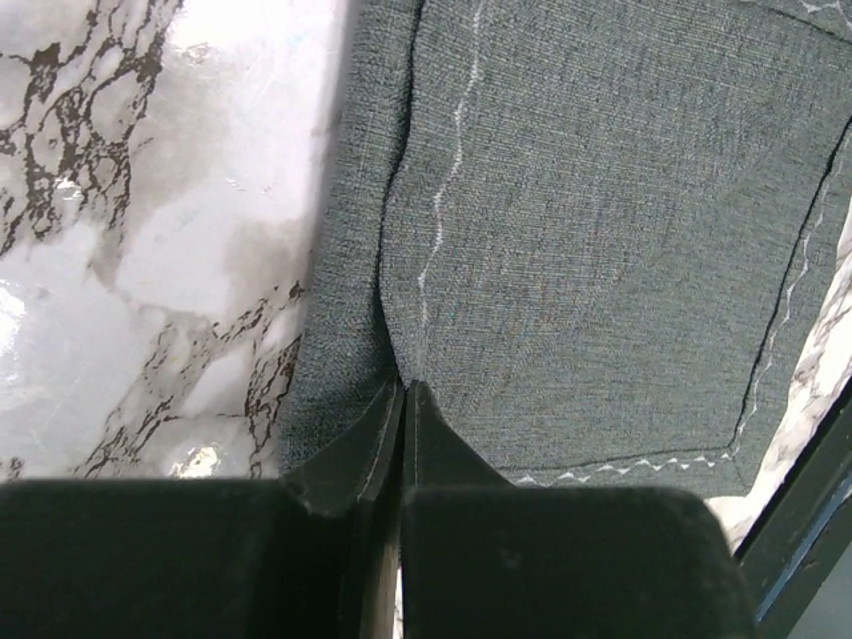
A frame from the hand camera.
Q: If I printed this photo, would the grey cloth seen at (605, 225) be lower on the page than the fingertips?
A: No.
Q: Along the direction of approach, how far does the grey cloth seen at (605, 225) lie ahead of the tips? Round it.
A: 6 centimetres.
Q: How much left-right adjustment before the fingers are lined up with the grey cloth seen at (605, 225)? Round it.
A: Right: 7 centimetres.
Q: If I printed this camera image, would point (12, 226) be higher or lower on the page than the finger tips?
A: Higher.
